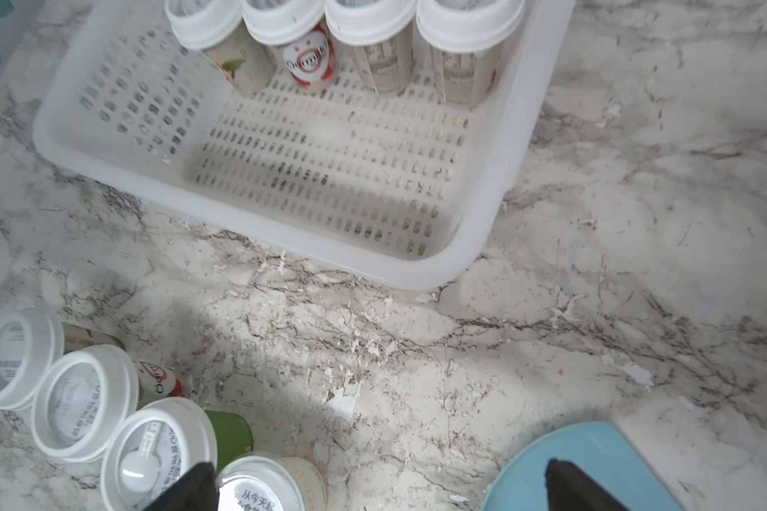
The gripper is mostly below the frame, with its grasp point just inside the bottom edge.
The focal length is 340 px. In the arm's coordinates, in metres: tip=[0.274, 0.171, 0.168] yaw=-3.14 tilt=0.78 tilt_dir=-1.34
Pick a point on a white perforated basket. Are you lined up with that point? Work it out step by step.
White perforated basket: pixel (366, 180)
Spot straight below the gripper: (424, 435)
Error right in the picture ≈ -0.044 m
Error up in the picture ≈ 0.194 m
Picture right, in the arm's axes = (cos(yaw), sin(yaw)) = (cos(-3.14), sin(-3.14)) = (-1.000, -0.002)
Picture up, in the arm's axes = (-sin(yaw), cos(yaw)) = (0.002, -1.000)
Move = error right * picture right + error up * picture up = -0.044 * (-1.000, -0.002) + 0.194 * (0.002, -1.000) = (0.044, -0.194) m
Goal = tip + move = (0.274, 0.171) + (0.044, -0.194) = (0.318, -0.023) m
Distance to move = sqrt(0.044^2 + (-0.194)^2) = 0.199 m
Lined up (within 0.02 m)? 0.199 >= 0.02, so no
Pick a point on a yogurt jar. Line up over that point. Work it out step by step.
Yogurt jar: pixel (270, 489)
Spot straight below the gripper: (424, 435)
Error right in the picture ≈ -0.085 m
Error up in the picture ≈ -0.026 m
Picture right, in the arm's axes = (cos(yaw), sin(yaw)) = (cos(-3.14), sin(-3.14)) = (-1.000, -0.002)
Picture up, in the arm's axes = (-sin(yaw), cos(yaw)) = (0.002, -1.000)
Move = error right * picture right + error up * picture up = -0.085 * (-1.000, -0.002) + (-0.026) * (0.002, -1.000) = (0.085, 0.026) m
Goal = tip + move = (0.274, 0.171) + (0.085, 0.026) = (0.359, 0.197) m
Distance to move = sqrt(0.085^2 + 0.026^2) = 0.089 m
Lined up already (within 0.02 m)? 0.089 >= 0.02, so no
